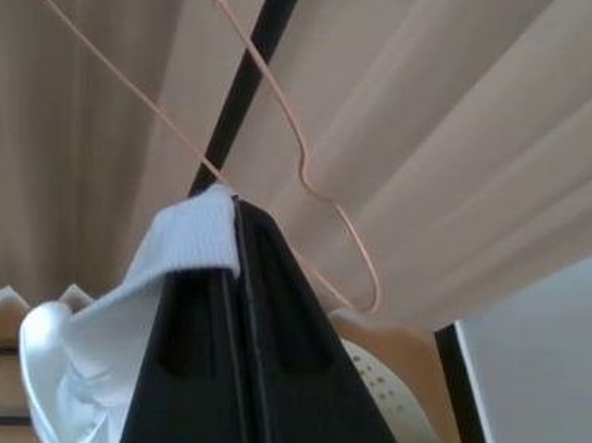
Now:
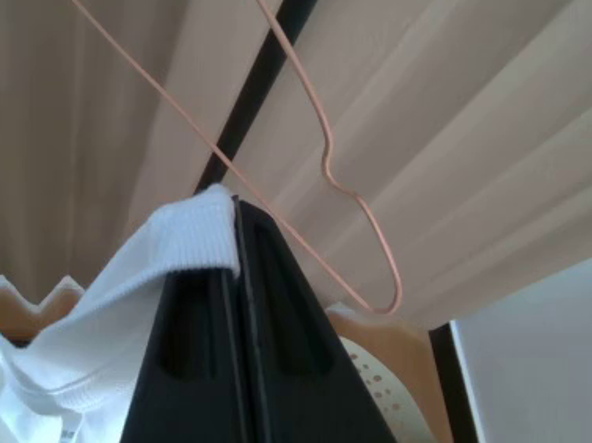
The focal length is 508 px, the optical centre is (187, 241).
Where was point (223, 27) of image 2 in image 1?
[211, 43]
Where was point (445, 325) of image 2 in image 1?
[449, 327]
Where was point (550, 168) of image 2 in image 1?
[543, 169]
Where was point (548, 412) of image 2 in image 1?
[553, 411]
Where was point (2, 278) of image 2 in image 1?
[9, 289]
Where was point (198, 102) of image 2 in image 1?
[191, 115]
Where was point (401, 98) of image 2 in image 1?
[389, 105]
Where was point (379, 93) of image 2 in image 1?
[367, 101]
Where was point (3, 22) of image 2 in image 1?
[0, 44]
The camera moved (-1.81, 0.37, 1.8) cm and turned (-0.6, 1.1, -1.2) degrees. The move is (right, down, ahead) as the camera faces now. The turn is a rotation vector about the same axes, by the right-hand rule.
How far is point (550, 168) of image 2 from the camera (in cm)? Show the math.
Same point in image 1: (543, 169)
Lens distortion: too large to triangulate
Depth by eye ≈ 77.7 cm
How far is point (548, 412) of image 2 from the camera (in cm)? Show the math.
Same point in image 1: (553, 411)
Lens distortion: too large to triangulate
Depth by eye ≈ 104.0 cm
